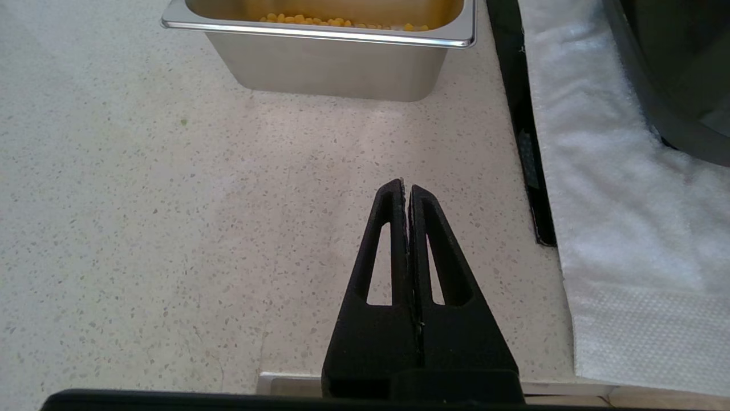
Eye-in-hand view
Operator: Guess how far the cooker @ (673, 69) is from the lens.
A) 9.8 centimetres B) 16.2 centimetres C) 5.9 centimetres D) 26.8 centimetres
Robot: D) 26.8 centimetres
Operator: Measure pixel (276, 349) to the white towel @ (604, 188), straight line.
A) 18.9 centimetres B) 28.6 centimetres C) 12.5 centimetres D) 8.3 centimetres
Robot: B) 28.6 centimetres
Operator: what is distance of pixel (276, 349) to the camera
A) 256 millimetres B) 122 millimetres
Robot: A) 256 millimetres
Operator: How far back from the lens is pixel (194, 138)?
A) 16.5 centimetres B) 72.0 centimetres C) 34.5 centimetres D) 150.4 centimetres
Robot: C) 34.5 centimetres
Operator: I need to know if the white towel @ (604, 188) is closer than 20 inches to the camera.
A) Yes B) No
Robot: A) Yes
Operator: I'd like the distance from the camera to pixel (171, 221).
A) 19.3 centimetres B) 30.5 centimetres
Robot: B) 30.5 centimetres
